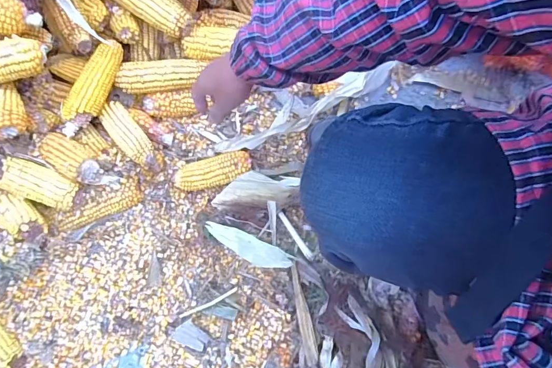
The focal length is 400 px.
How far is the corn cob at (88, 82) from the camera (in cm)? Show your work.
Endpoints: (116, 41), (66, 135)
Actual size: about 16.2 cm
Apparent size = sqrt((116 - 66)^2 + (135 - 41)^2) = 106 px
Depth = focal length * actual size / apparent size = 400 * 16.2 / 106 = 61.1 cm
